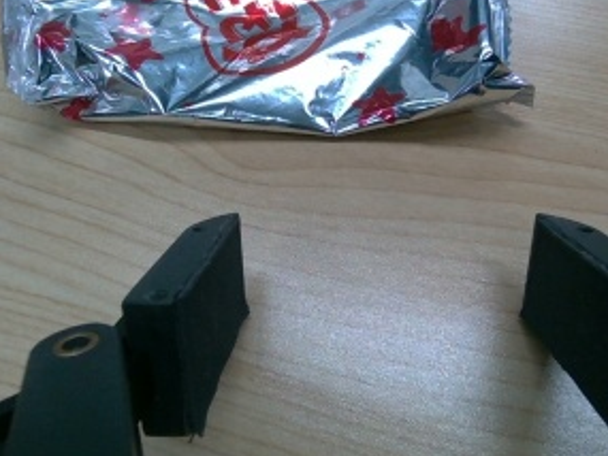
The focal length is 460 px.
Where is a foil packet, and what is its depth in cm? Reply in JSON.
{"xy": [321, 50], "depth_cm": 14.0}
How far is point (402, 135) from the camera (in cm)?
13.1
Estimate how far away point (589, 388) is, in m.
0.073
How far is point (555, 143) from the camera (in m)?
0.129
